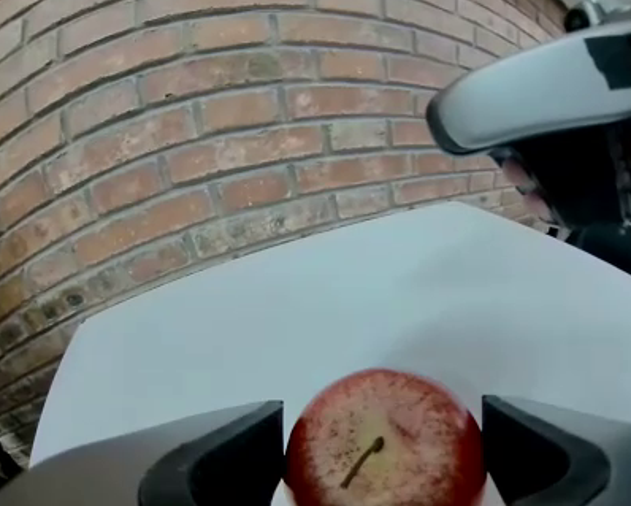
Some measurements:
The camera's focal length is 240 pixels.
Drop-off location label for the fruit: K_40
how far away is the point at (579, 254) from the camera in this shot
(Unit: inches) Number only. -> 9
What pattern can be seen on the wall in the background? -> The wall has rows of bricks separated by mortar lines.
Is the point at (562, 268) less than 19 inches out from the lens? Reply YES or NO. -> YES
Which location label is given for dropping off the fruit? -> K_40
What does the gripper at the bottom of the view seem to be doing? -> It seems to be grasping an apple.
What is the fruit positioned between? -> The apple is between the two jaws of the gripper.
